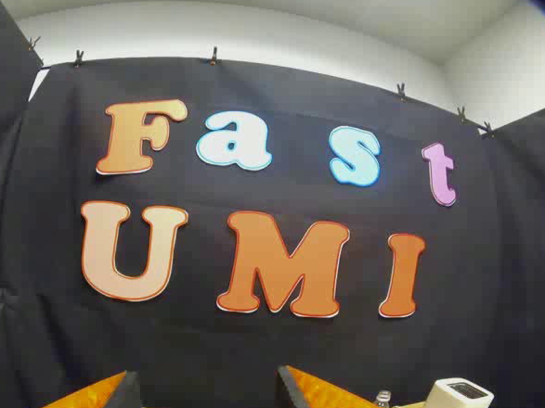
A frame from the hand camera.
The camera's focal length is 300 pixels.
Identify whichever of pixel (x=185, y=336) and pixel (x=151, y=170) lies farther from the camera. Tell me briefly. My answer is pixel (x=151, y=170).
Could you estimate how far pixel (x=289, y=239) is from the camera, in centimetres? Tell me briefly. Close to 80.7 centimetres.
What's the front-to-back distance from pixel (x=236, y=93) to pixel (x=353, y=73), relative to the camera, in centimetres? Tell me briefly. 30.9 centimetres behind.
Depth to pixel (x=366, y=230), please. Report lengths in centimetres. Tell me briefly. Approximately 85.8 centimetres.
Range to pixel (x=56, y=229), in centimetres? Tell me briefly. 70.7 centimetres, roughly.
